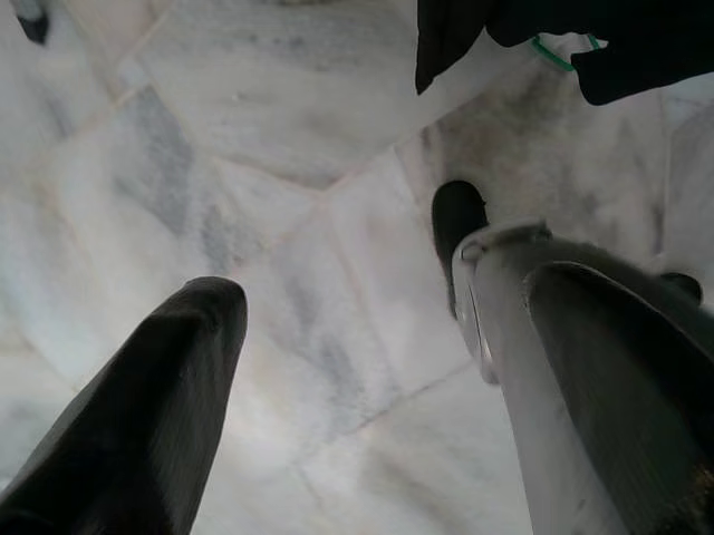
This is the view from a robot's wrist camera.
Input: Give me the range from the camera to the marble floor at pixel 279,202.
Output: I'd estimate 60.6 centimetres.
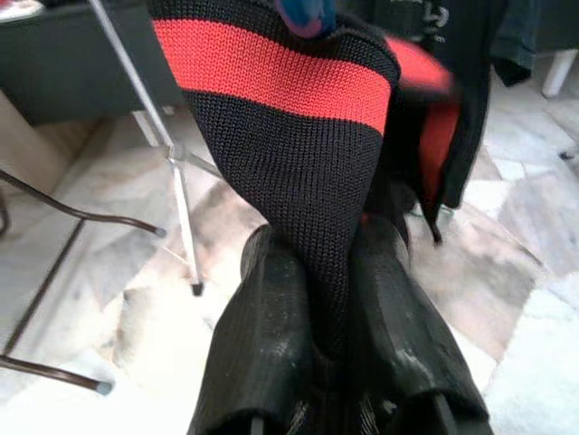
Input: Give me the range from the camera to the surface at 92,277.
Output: I'd estimate 104.8 centimetres.
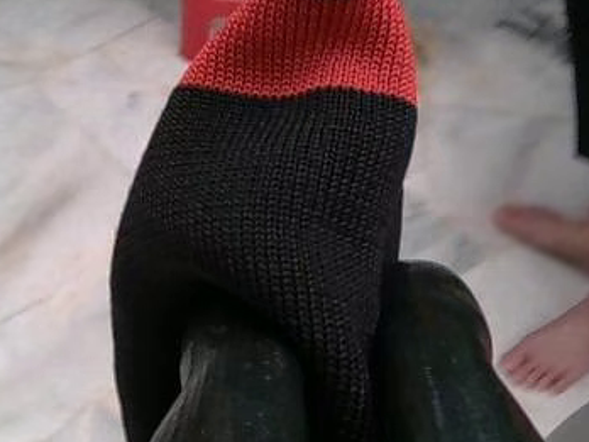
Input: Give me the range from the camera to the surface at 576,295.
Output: I'd estimate 104.5 centimetres.
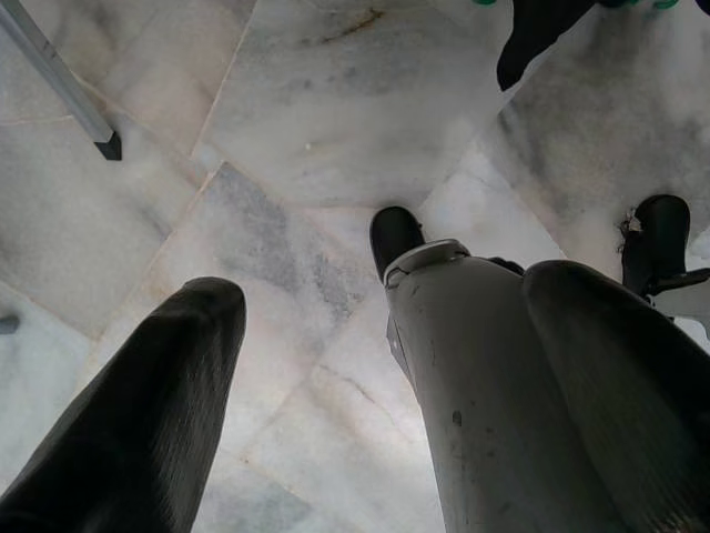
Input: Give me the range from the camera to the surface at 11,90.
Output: I'd estimate 58.6 centimetres.
